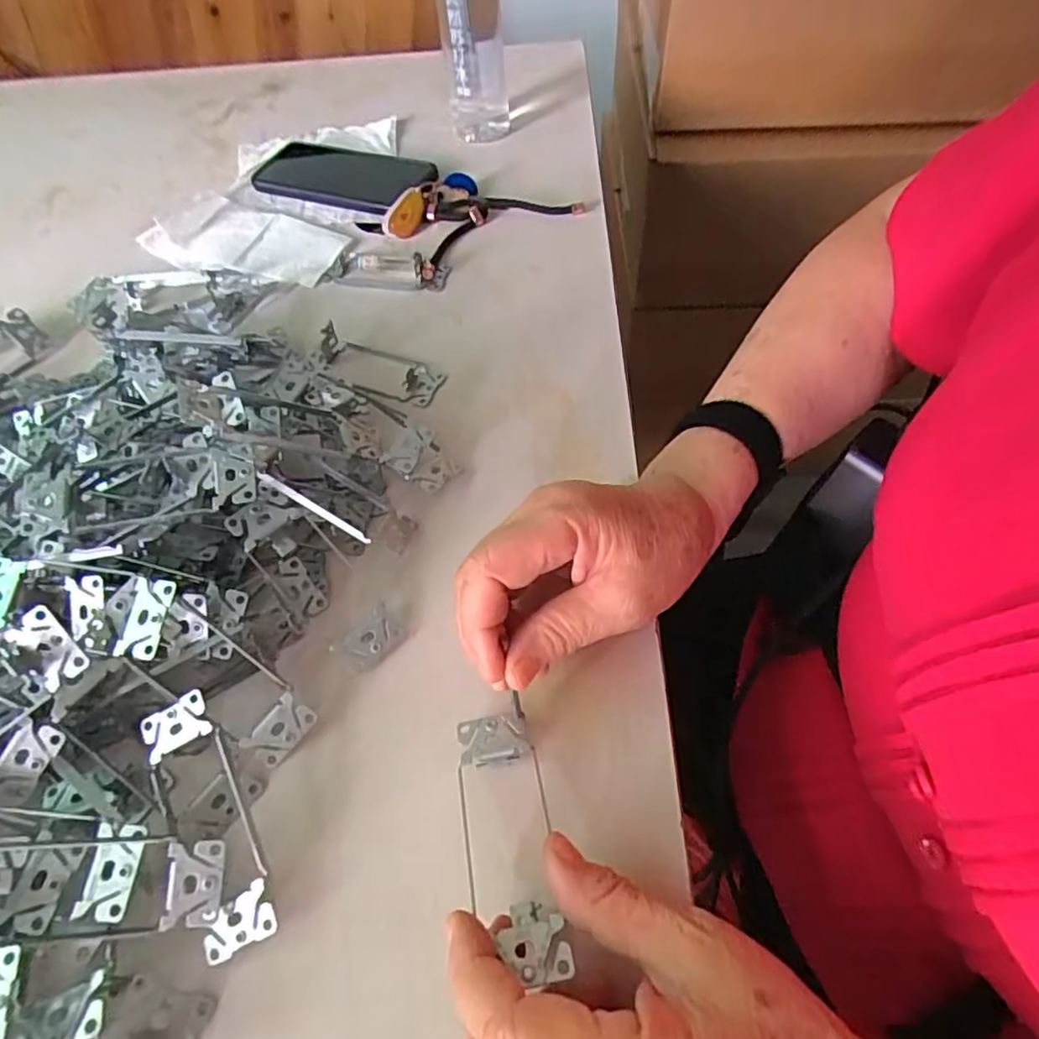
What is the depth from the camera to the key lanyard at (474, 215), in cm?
52.7
